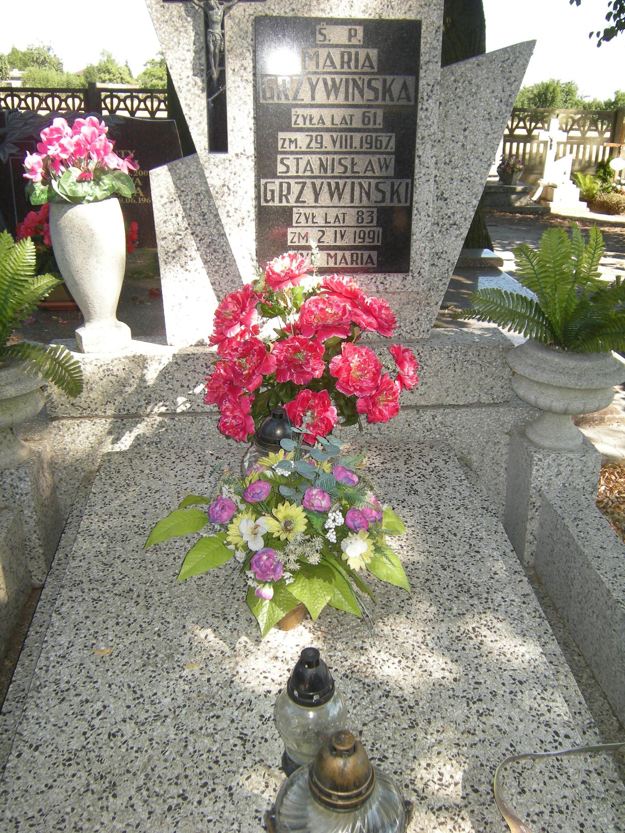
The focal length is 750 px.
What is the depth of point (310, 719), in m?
1.084
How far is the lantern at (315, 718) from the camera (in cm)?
114.0
